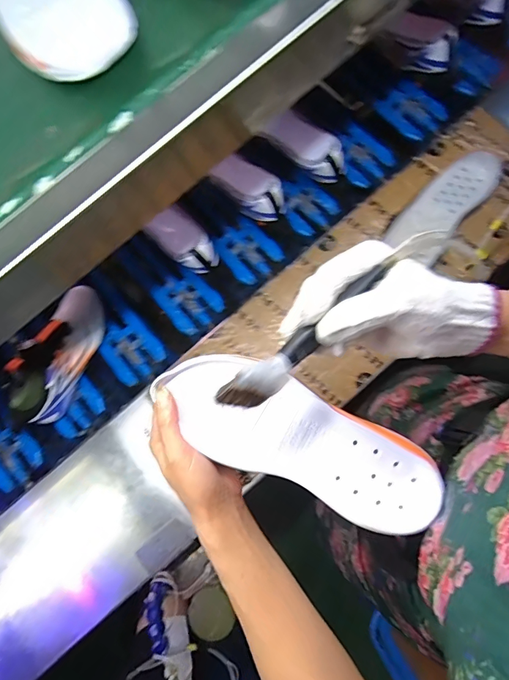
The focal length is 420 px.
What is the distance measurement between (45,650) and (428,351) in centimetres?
70.4

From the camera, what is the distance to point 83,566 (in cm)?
65.2

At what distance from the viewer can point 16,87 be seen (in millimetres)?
374

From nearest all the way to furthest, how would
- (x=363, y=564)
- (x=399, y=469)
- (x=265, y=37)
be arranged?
(x=399, y=469) → (x=265, y=37) → (x=363, y=564)

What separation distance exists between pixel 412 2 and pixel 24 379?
0.861m

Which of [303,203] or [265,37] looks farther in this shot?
[303,203]

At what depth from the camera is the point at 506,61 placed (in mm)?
712

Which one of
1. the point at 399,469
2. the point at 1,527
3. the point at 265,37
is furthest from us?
the point at 1,527

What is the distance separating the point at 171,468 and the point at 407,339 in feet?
0.697

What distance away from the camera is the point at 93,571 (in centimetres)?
64.8

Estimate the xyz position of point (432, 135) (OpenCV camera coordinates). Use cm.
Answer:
(31.2, -35.8, 72.9)

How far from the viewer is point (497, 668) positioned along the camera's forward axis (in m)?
0.198

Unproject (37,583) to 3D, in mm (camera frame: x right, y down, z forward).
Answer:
(-340, 381, 653)

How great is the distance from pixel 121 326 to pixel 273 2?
539 mm

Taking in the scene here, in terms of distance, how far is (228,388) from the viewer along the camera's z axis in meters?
0.270

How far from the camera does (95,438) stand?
687 millimetres

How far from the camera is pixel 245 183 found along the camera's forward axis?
2.260 ft

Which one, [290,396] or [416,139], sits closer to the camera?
[290,396]

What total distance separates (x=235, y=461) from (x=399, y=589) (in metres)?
0.215

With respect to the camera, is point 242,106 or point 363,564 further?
point 242,106

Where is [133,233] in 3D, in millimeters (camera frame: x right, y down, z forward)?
(-217, -190, 746)

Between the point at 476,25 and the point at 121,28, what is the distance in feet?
2.100

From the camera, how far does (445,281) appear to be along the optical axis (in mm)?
311
